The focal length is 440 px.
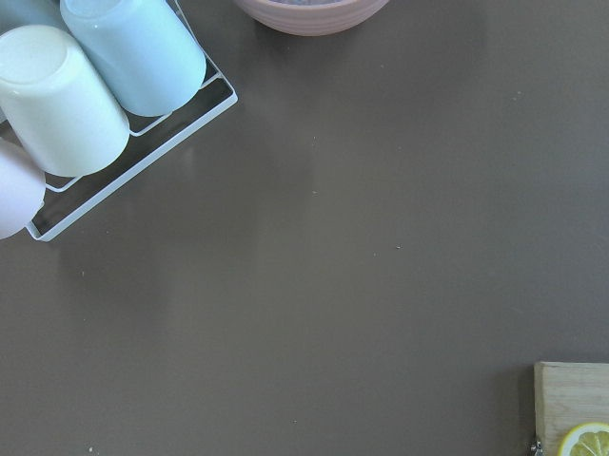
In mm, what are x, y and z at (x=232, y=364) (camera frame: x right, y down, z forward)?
(-63, 117, 386)

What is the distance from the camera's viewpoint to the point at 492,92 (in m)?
0.411

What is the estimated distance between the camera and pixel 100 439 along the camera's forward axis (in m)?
0.381

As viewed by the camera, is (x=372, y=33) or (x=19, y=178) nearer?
(x=19, y=178)

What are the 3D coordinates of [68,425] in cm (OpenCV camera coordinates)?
(-20.7, 17.0, 38.4)

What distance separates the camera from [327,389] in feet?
1.243

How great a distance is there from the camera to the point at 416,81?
0.416 metres

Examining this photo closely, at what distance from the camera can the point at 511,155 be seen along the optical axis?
40.2cm

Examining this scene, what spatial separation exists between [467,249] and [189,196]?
0.256m

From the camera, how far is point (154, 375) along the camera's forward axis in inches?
15.25

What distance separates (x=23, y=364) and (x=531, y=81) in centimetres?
53.0

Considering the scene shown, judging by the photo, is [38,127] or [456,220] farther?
[456,220]

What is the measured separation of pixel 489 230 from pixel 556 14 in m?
0.221

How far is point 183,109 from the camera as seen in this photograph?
0.418 meters

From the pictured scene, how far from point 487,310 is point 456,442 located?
113 mm

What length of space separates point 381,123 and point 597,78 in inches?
8.06

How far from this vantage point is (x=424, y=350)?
0.380 m

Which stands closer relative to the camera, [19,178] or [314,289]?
[19,178]

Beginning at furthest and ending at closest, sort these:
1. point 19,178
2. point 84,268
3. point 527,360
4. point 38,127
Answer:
1. point 84,268
2. point 527,360
3. point 19,178
4. point 38,127

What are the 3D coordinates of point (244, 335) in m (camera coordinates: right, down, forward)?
(-0.053, 0.093, 0.389)

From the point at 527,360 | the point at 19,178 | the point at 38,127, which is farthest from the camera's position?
the point at 527,360

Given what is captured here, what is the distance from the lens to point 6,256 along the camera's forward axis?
1.345 ft

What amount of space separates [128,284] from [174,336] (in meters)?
0.064
